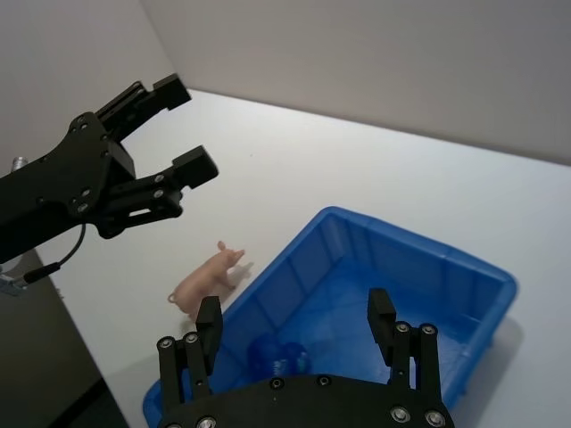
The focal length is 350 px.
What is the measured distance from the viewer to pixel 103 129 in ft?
0.710

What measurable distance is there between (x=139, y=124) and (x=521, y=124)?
1.358ft

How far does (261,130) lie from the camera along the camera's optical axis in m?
0.650

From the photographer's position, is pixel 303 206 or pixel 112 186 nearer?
pixel 112 186

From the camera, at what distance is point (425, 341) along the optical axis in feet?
0.471

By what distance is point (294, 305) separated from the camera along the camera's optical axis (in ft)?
1.170

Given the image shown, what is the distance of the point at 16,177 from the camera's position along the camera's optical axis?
209 millimetres

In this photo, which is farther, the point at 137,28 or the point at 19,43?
the point at 137,28

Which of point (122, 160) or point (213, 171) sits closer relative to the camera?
point (213, 171)

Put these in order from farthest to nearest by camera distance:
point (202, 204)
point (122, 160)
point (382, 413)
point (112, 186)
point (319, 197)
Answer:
1. point (202, 204)
2. point (319, 197)
3. point (122, 160)
4. point (112, 186)
5. point (382, 413)

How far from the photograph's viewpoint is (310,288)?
370 mm

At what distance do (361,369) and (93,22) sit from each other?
0.860 meters

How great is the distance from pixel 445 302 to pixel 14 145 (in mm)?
861

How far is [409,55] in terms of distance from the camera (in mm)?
448

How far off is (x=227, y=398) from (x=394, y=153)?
1.470 feet

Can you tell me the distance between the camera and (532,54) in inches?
13.90

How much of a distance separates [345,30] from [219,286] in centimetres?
38.5

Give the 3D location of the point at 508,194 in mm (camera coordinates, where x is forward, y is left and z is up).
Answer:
(389, -252, 22)

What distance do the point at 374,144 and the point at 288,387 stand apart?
465 millimetres

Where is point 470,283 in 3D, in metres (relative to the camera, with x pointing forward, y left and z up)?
(0.275, -0.147, -0.054)

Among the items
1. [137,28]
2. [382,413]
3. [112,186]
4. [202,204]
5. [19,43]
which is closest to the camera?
[382,413]

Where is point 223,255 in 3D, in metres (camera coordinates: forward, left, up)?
(0.394, 0.067, -0.046)

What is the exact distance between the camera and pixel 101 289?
1.576 ft
